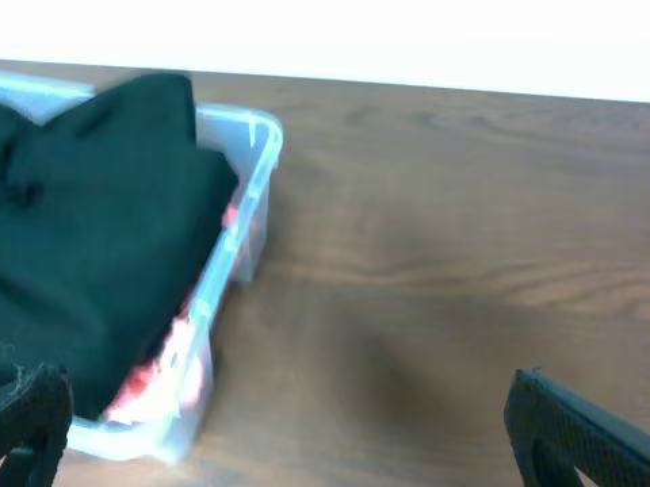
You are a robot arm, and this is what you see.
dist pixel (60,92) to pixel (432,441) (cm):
44
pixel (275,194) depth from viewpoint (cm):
51
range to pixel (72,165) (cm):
31
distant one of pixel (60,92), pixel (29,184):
pixel (60,92)
